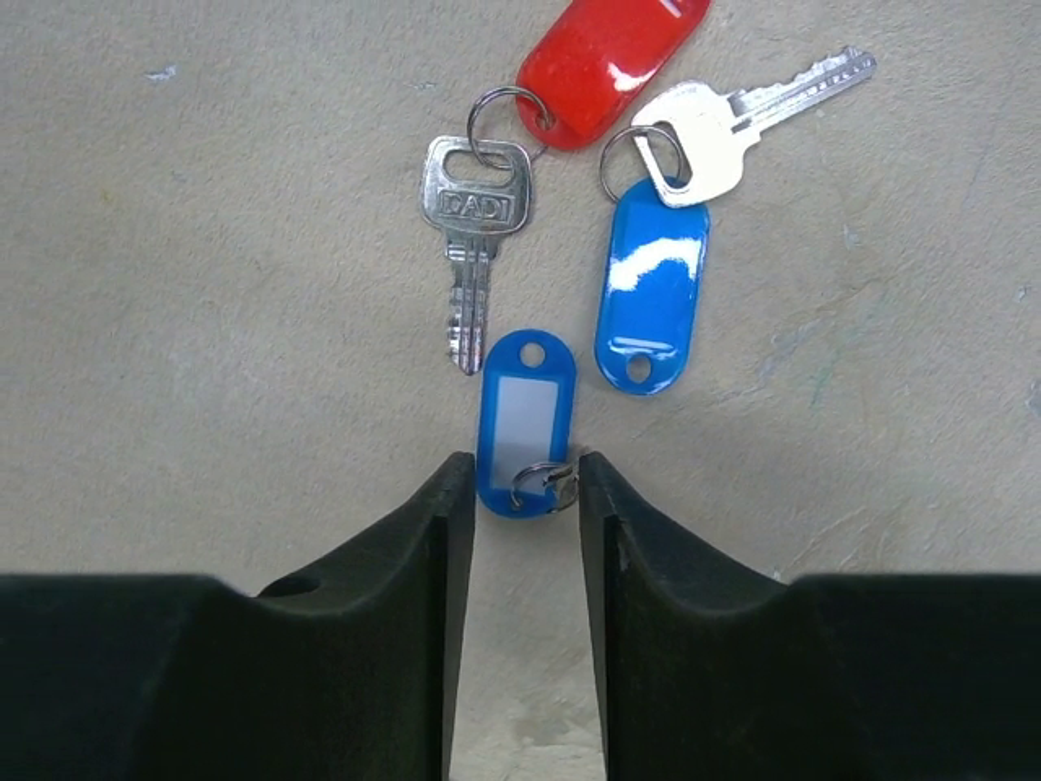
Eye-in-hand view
Q1. Can I get the width of the blue tag at (659, 243) (cm)? Round it.
A1. 2 centimetres

Q2. What's the real length of the blue tag at (659, 243), longest dimension (cm)? Round it.
A2. 4 centimetres

Q3. What is the depth value of the silver key at (475, 212) (cm)? Round it.
A3. 14 centimetres

